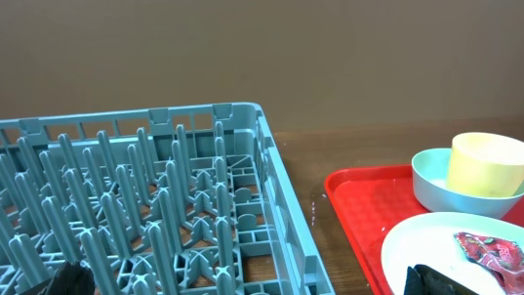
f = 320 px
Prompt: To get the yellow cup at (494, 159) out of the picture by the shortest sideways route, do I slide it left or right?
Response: right

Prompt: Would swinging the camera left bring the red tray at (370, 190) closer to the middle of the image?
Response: no

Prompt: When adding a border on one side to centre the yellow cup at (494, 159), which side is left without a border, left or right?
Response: left

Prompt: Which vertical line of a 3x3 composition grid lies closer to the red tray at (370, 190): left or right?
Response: right

